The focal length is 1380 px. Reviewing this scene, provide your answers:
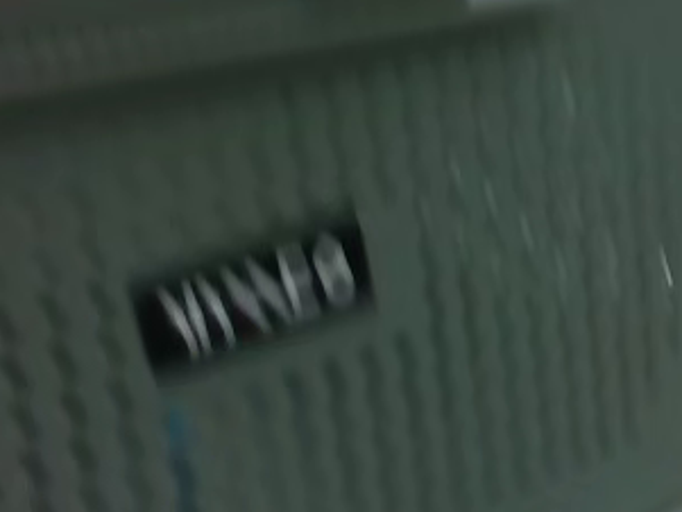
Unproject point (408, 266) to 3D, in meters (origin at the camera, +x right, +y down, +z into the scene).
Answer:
(0.017, 0.002, 0.337)

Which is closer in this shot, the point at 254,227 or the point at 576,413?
the point at 254,227

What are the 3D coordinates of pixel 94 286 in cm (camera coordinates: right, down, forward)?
(-5.2, 0.7, 29.8)

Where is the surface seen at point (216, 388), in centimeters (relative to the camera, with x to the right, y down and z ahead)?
(-2.8, 3.0, 31.6)

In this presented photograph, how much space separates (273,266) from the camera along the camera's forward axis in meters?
0.318

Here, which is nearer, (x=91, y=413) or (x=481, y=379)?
(x=91, y=413)

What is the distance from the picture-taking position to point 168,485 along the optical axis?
1.032 ft

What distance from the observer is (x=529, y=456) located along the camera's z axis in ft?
1.203

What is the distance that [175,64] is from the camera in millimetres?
295

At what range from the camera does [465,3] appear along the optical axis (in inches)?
12.85

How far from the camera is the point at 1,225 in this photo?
11.30 inches

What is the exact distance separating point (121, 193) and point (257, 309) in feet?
0.139

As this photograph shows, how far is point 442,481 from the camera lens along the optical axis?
1.157 ft

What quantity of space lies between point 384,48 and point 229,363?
0.267 feet

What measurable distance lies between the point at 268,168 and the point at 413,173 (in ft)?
0.129

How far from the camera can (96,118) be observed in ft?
0.957

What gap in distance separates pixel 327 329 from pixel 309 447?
0.095 ft

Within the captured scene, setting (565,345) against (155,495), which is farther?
(565,345)

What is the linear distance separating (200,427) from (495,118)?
0.105 m

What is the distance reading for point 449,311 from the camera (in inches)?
13.60

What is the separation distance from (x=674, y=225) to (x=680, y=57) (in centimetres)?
4.7
